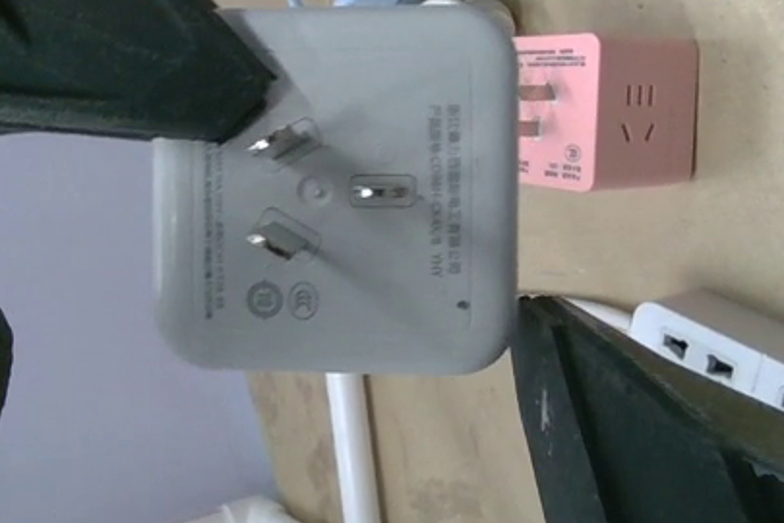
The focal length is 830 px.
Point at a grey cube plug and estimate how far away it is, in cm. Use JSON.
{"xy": [335, 186], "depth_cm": 12.5}
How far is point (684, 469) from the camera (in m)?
0.086
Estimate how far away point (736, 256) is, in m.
0.328
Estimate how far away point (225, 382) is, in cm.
81.0
